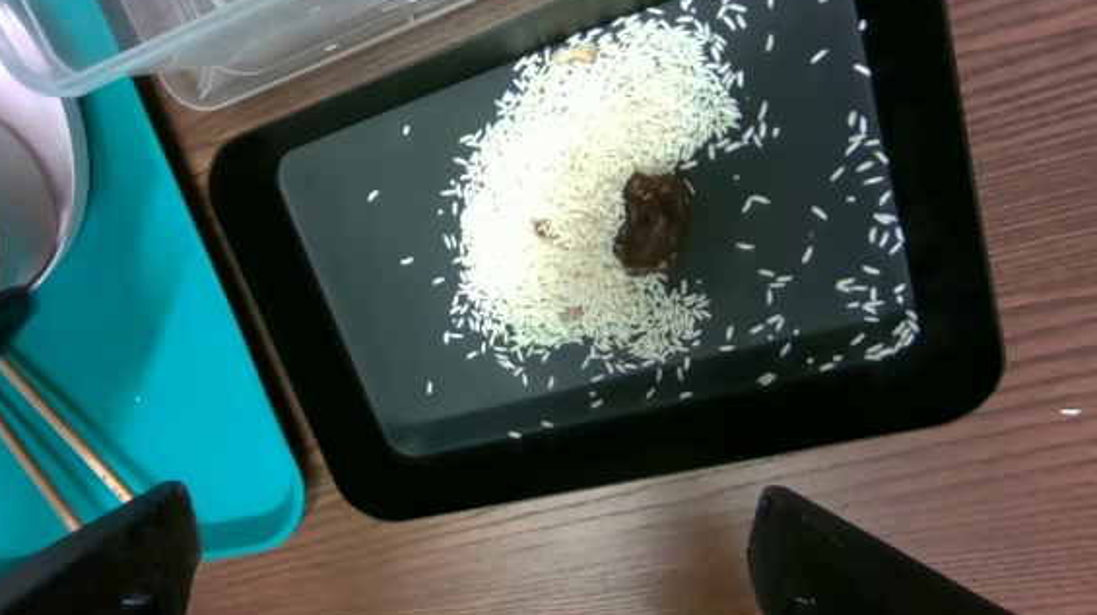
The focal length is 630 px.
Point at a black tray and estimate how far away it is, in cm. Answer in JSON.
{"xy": [422, 453], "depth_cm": 32.6}
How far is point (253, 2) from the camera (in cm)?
17.4
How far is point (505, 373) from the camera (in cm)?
30.2
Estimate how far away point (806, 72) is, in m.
0.237
